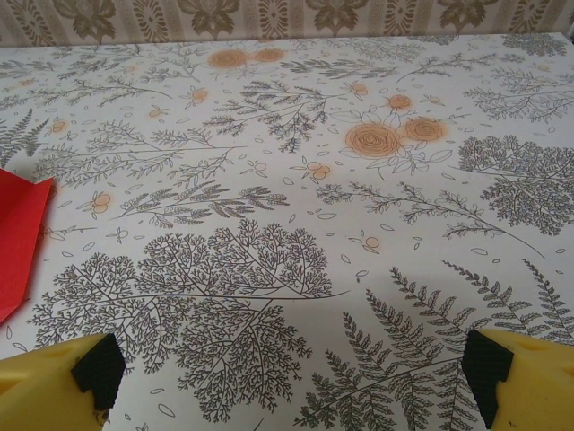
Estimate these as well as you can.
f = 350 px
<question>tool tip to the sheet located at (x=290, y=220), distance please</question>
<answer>12.5 centimetres</answer>
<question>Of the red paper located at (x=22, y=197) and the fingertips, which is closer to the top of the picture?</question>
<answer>The red paper located at (x=22, y=197)</answer>
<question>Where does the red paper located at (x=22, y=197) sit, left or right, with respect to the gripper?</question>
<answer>Left</answer>
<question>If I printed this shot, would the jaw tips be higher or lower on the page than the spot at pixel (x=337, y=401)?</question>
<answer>Higher</answer>
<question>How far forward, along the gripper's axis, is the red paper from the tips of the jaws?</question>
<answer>14.5 centimetres</answer>
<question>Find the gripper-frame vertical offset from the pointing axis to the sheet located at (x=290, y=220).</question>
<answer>Down by 2.2 centimetres</answer>
